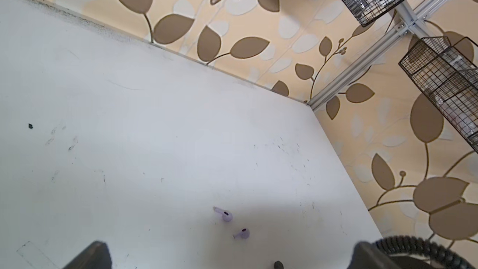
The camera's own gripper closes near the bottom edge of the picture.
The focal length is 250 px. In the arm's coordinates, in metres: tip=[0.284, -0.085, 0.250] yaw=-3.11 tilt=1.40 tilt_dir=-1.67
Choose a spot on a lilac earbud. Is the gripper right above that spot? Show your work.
Lilac earbud: at (223, 213)
Going straight down, the gripper lands: below the picture
Offset right in the picture ≈ 0.149 m
Offset up in the picture ≈ 0.176 m
Picture right, in the arm's axes = (cos(yaw), sin(yaw)) = (cos(-3.11), sin(-3.11)) = (-1.000, -0.032)
Picture up, in the arm's axes = (-sin(yaw), cos(yaw)) = (0.032, -1.000)
Move = offset right · picture right + offset up · picture up = 0.149 · (-1.000, -0.032) + 0.176 · (0.032, -1.000) = (-0.143, -0.181) m
New position = tip + move = (0.284, -0.085) + (-0.143, -0.181) = (0.141, -0.266) m
Distance to move = √((-0.143)² + (-0.181)²) = 0.231 m
Lined up (within 0.02 m)? 0.231 ≥ 0.02, so no
